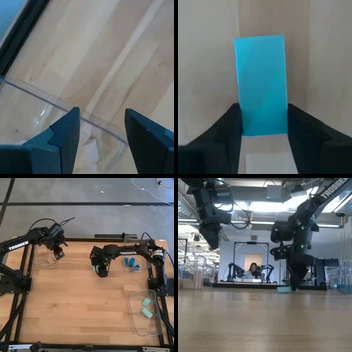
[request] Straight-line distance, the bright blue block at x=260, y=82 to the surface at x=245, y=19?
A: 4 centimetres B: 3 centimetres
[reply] A
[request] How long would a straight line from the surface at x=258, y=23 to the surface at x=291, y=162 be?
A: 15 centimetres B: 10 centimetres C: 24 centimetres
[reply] B
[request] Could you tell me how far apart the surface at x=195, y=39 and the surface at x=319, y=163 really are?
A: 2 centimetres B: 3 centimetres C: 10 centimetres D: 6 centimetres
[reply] C
